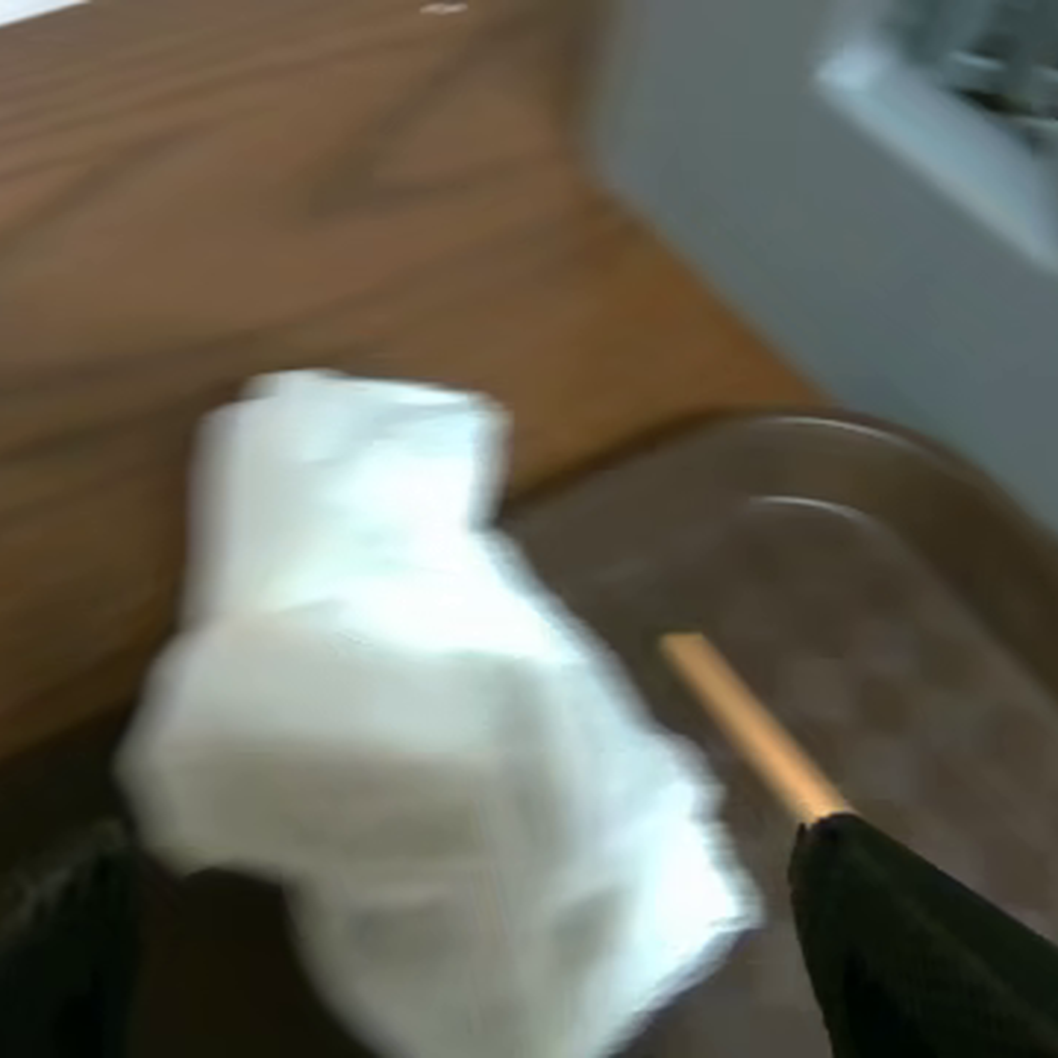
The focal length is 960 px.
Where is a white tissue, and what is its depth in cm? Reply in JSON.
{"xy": [392, 750], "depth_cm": 15.0}
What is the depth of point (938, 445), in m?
0.200
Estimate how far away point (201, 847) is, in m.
0.142
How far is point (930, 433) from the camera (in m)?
0.203
